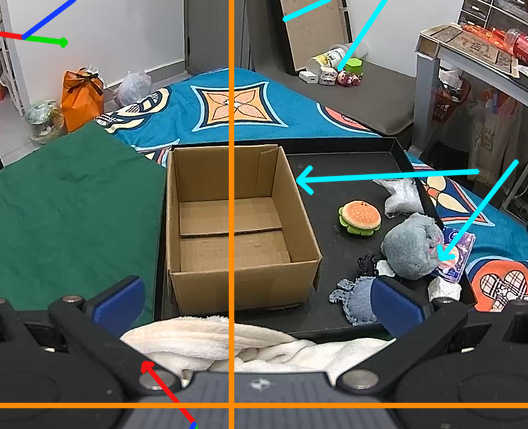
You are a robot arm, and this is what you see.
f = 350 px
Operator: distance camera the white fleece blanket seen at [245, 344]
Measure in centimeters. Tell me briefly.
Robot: Roughly 28.8 centimeters.
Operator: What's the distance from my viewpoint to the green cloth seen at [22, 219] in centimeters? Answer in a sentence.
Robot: It's 45.3 centimeters away.
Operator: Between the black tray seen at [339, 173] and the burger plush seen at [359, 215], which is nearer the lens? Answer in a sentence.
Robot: The burger plush is in front.
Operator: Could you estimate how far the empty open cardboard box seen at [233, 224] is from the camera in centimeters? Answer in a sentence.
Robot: The depth is 46.3 centimeters.
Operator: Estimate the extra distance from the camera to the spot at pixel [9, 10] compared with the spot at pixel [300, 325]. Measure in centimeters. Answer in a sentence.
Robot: I'd say 52.5 centimeters.
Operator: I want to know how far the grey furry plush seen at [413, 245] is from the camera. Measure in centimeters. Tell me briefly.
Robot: Approximately 39.0 centimeters.
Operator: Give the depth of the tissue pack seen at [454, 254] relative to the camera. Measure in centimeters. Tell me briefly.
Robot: 40.7 centimeters from the camera.
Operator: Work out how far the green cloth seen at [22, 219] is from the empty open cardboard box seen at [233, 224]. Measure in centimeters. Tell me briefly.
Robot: About 34.0 centimeters.
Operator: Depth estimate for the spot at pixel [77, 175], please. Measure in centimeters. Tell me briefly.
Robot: 53.0 centimeters from the camera.
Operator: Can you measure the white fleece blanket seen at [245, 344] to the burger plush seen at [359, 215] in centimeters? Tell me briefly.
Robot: Best guess: 25.2 centimeters.
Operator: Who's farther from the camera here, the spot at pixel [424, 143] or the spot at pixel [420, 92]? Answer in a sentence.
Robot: I think the spot at pixel [424, 143].
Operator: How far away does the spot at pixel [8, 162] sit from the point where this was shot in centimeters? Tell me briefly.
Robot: Depth: 114.6 centimeters.
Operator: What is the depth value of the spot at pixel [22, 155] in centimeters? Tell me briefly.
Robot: Depth: 117.8 centimeters.
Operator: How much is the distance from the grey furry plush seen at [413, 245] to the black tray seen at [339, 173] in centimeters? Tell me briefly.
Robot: Roughly 20.5 centimeters.
